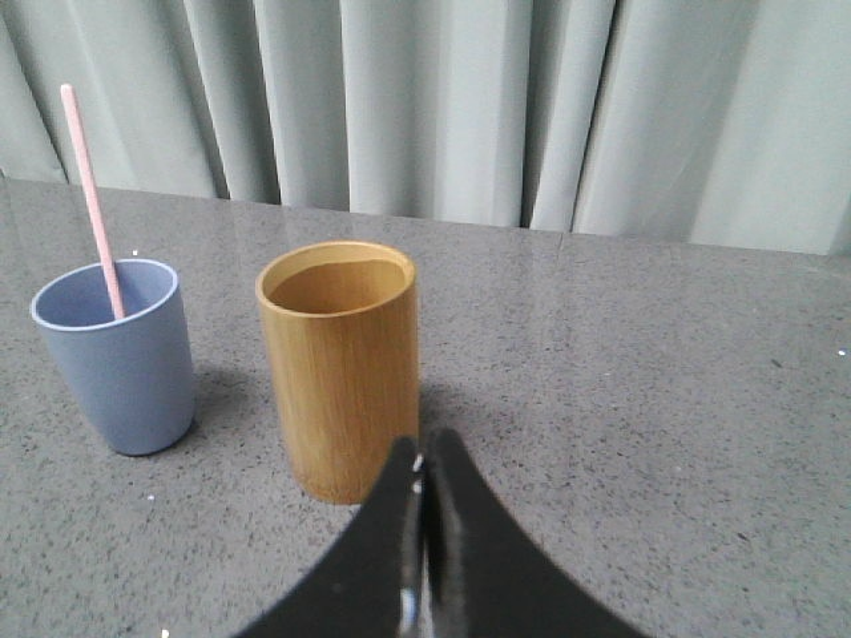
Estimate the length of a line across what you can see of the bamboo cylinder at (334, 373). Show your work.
Real span ≈ 7.7 cm
Opposite edges: (274, 385), (418, 357)
Span in the image = √((418 - 274)² + (385 - 357)²) = 147 px
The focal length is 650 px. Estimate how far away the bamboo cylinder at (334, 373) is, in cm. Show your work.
Depth = focal length × real span / span in the image = 650 × 7.7 / 147 = 34.0 cm
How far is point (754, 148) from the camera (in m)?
0.60
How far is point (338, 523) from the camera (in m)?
0.36
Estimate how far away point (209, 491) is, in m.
0.38
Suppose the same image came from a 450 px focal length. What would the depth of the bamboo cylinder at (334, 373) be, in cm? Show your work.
Depth = focal length × real span / span in the image = 450 × 7.7 / 147 = 23.6 cm
